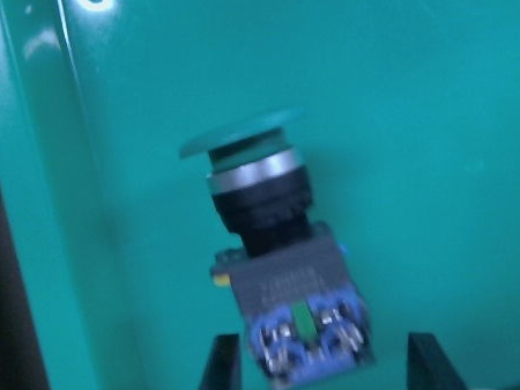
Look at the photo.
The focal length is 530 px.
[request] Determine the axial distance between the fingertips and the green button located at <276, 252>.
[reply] 0.9 centimetres
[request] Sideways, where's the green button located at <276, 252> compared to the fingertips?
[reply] left 1.5 centimetres
